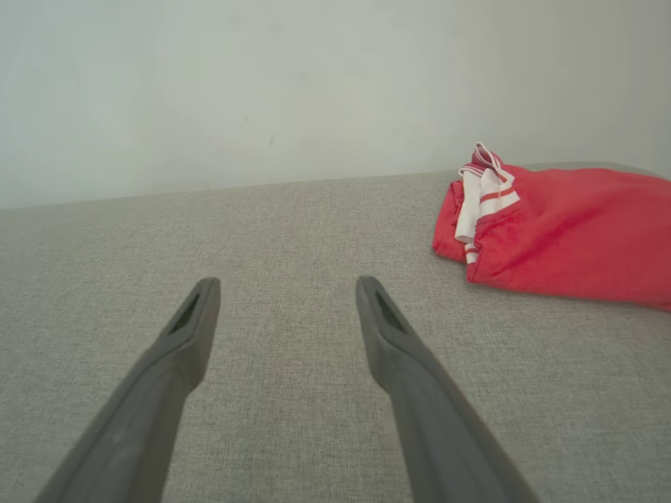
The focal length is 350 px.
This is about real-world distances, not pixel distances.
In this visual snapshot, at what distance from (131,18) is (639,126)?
655 mm

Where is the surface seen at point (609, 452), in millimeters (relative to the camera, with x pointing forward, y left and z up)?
(150, -114, -84)

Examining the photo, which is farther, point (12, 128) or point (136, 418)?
point (12, 128)

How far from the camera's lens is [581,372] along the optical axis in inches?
6.94

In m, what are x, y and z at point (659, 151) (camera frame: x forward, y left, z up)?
(0.486, -0.432, 0.134)

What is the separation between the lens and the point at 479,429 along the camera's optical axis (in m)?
0.066

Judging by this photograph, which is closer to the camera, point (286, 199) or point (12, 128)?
point (286, 199)

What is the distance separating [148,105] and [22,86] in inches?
7.42

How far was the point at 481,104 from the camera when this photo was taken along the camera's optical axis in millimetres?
452

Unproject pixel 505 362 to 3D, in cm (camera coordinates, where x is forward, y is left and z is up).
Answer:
(18.0, -8.4, -5.5)

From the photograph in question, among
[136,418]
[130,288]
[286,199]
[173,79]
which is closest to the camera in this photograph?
[136,418]

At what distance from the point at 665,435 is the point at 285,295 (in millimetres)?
192

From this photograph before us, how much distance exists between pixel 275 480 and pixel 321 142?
42.3 centimetres

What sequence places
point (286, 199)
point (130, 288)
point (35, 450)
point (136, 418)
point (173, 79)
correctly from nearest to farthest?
point (136, 418) < point (35, 450) < point (130, 288) < point (286, 199) < point (173, 79)

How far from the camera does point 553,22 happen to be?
39.6cm

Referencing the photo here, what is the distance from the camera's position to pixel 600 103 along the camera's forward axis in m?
0.449

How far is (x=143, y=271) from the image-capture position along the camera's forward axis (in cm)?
24.5

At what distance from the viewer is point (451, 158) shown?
496 mm

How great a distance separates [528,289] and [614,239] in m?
0.062

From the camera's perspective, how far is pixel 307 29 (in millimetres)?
398

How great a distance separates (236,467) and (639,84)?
1.910ft

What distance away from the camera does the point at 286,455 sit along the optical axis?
0.149 m
